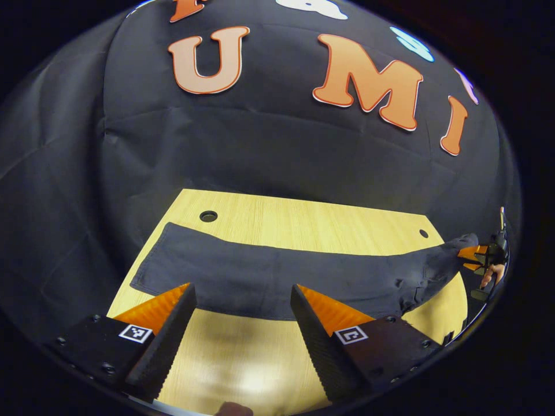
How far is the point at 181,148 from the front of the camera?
411 mm

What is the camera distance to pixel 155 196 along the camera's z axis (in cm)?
49.9

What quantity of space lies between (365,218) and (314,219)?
0.180m

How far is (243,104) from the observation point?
0.344 m

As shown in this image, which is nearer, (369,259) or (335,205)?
(369,259)

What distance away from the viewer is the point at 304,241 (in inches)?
17.08

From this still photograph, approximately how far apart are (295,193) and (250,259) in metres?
0.253

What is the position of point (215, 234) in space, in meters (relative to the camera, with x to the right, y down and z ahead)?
(-0.143, 0.072, 0.411)

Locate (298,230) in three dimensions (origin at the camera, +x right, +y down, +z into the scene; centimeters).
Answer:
(5.3, 6.4, 46.7)

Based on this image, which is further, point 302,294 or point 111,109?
point 111,109

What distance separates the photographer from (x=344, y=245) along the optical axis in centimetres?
43.8

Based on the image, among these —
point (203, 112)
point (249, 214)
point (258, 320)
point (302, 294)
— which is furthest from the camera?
point (249, 214)

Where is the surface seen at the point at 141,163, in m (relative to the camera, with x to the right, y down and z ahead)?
(-0.395, -0.157, 0.424)

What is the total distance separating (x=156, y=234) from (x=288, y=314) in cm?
35.1

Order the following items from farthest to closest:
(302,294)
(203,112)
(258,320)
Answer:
(203,112)
(258,320)
(302,294)

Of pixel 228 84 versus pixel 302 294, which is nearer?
pixel 302 294

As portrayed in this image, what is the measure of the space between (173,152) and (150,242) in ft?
0.902

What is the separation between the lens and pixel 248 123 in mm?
378

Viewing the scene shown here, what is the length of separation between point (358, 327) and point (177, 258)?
35.7 centimetres

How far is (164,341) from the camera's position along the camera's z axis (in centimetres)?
5.6

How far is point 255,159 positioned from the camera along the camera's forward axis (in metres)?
0.443

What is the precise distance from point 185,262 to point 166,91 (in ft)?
1.503

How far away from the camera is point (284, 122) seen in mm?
378
